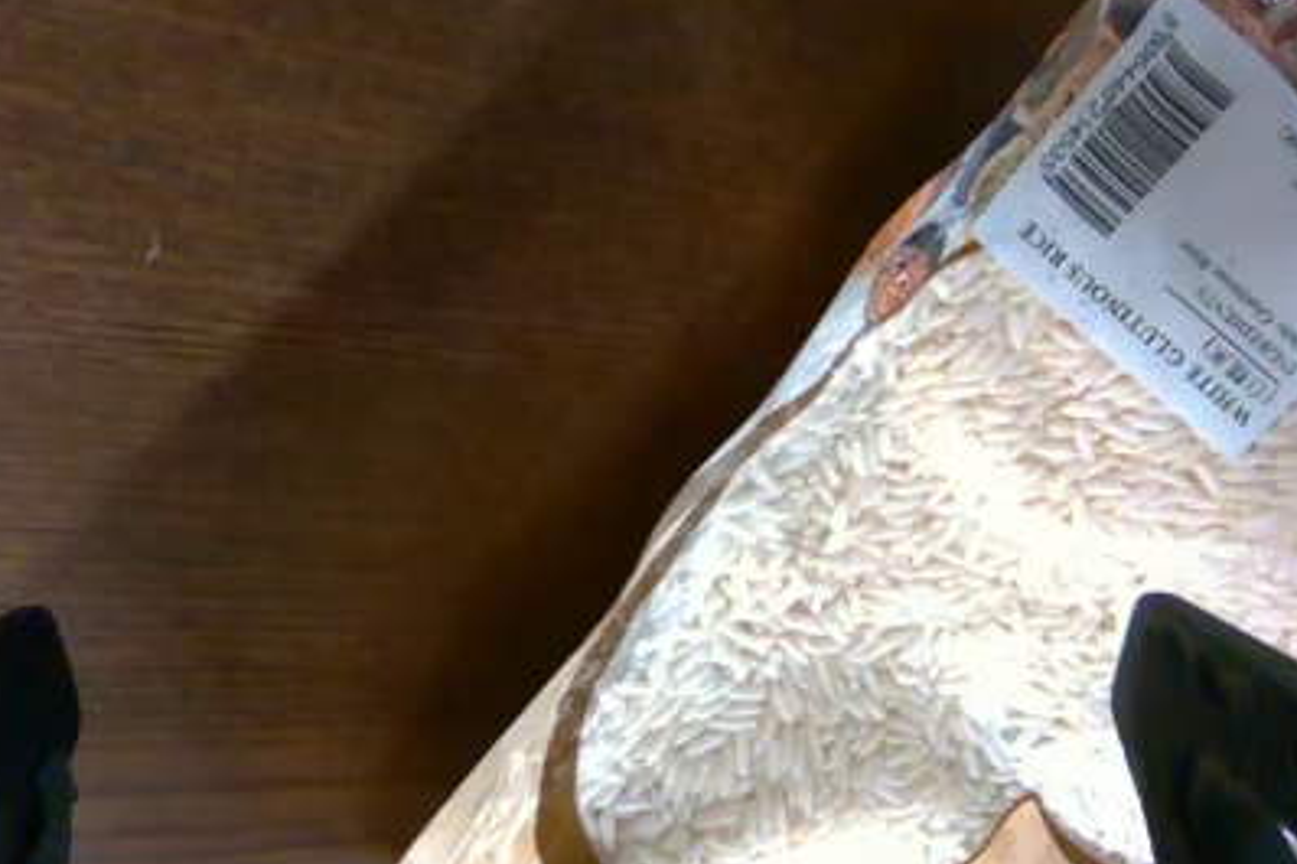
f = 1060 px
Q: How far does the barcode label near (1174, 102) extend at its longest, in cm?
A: My estimate is 2.2 centimeters.
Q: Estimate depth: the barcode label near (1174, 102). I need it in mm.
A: Estimated at 127 millimeters.
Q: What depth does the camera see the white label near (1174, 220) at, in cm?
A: It's roughly 13.1 centimeters from the lens.
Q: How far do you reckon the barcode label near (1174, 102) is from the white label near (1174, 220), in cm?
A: Estimated: 1.5 centimeters.
